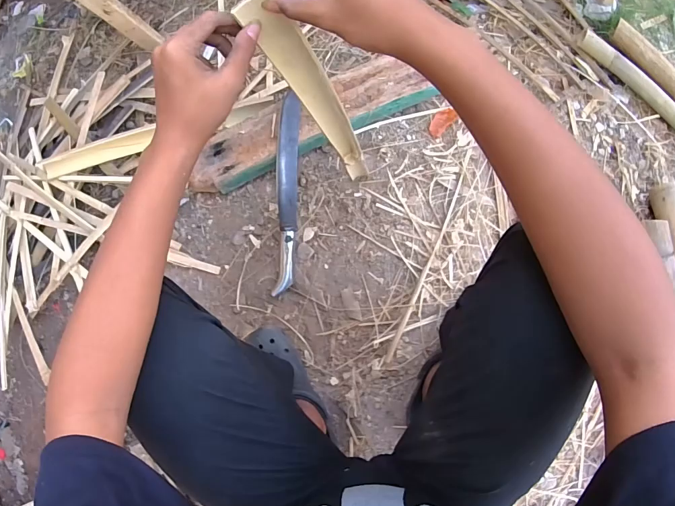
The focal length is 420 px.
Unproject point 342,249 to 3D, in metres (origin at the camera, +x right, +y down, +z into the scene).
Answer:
(0.010, -0.006, 0.779)

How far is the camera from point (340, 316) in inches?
29.85

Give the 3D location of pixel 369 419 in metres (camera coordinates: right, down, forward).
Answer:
(0.066, 0.294, 0.705)

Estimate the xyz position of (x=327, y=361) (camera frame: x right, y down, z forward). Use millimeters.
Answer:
(-15, 199, 747)

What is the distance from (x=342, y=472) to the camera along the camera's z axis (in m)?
0.46

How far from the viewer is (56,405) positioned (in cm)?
24.0

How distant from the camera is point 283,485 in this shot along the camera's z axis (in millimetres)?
401

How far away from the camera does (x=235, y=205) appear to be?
0.82 meters

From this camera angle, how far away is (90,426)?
238 mm

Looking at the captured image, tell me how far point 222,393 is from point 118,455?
129mm

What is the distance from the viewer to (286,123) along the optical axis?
2.505 ft

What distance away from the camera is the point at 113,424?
260 millimetres

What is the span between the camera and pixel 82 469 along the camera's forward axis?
0.21 meters
